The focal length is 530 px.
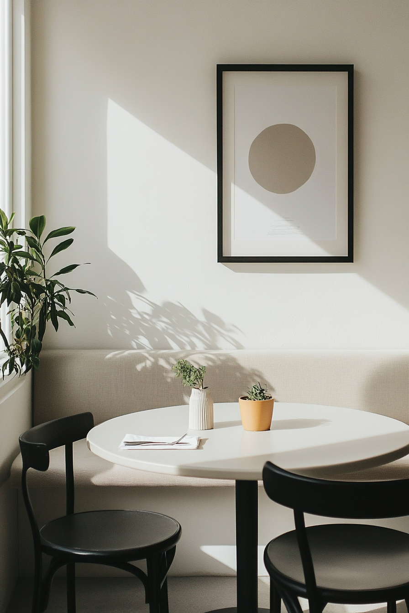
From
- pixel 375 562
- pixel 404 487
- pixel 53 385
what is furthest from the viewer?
pixel 53 385

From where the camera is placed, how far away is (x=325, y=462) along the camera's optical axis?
140 centimetres

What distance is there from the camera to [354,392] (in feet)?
8.98

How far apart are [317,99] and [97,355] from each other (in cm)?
183

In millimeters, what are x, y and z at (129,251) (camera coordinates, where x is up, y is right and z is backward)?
(307, -415, -2918)

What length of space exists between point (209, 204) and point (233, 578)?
75.0 inches

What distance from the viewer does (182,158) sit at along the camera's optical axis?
2914mm

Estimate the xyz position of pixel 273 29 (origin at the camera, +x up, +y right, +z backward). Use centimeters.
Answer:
(152, 38, -289)

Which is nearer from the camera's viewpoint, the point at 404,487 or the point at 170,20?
the point at 404,487

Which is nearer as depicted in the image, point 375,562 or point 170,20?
point 375,562

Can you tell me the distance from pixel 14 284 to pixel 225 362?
3.72 feet

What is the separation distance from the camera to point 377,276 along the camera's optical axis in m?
2.93

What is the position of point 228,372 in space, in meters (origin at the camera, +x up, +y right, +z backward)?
(-0.35, 0.13, -2.77)

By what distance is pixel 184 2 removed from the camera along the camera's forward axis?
2.88m

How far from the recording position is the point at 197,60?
9.50 ft

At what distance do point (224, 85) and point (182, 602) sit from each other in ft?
8.42

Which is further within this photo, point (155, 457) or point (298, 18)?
point (298, 18)

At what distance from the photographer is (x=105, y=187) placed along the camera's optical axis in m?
2.90

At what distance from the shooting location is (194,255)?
115 inches

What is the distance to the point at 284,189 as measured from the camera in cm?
291

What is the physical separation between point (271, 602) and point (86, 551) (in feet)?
1.93

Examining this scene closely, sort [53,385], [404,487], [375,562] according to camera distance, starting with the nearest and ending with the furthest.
[404,487] → [375,562] → [53,385]

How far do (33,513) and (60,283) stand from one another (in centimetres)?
137
